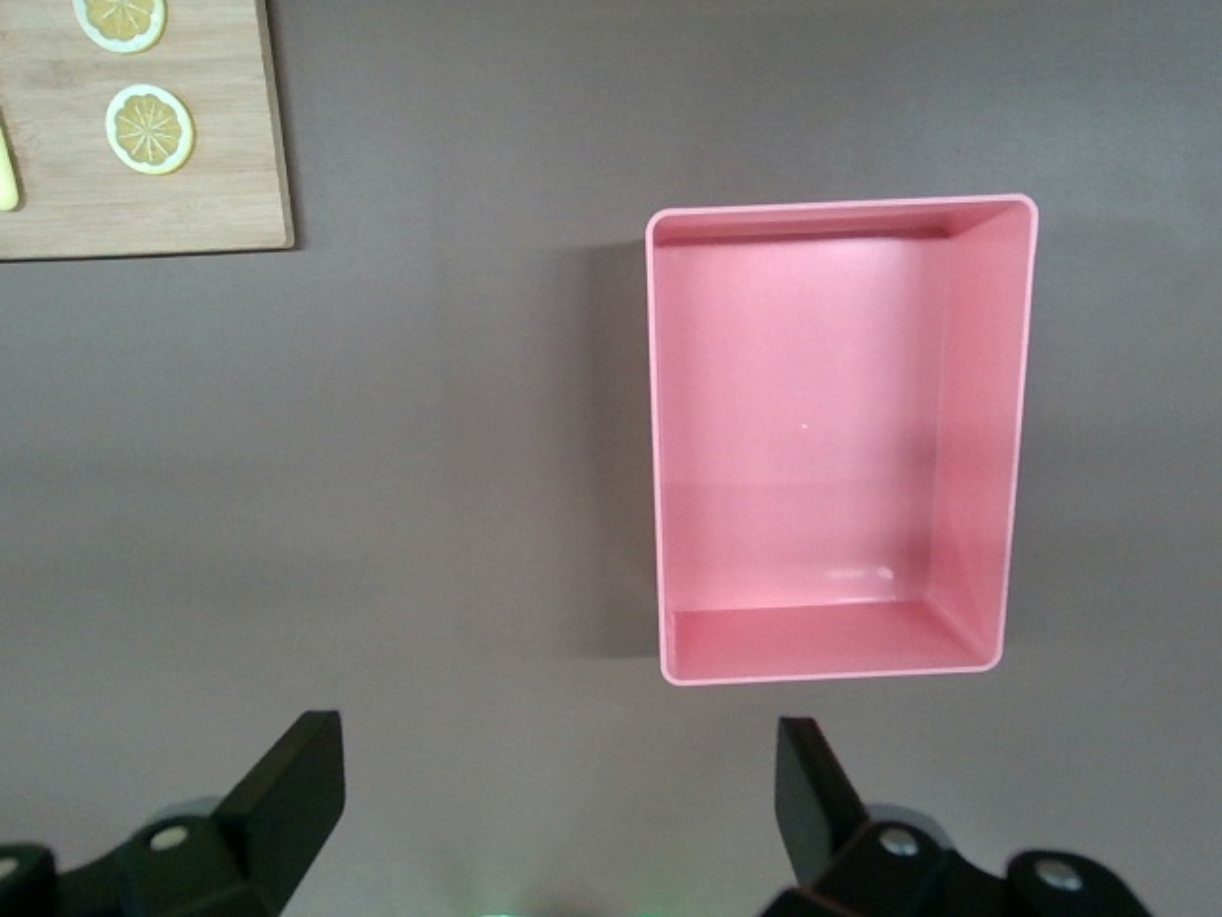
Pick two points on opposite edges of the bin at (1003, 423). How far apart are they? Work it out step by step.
Actual size ≈ 25.5 cm
Opposite edges: (654, 447), (1020, 434)
Apparent size = √((1020 − 654)² + (447 − 434)²) = 366 px
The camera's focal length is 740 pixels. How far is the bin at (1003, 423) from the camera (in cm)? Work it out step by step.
Depth = focal length × actual size ÷ apparent size = 740 × 25.5 ÷ 366 = 51.6 cm
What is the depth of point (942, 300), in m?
0.557
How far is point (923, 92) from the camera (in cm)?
52.3
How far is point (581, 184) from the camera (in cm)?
53.8
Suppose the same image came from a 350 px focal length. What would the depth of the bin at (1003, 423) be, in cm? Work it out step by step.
Depth = focal length × actual size ÷ apparent size = 350 × 25.5 ÷ 366 = 24.4 cm
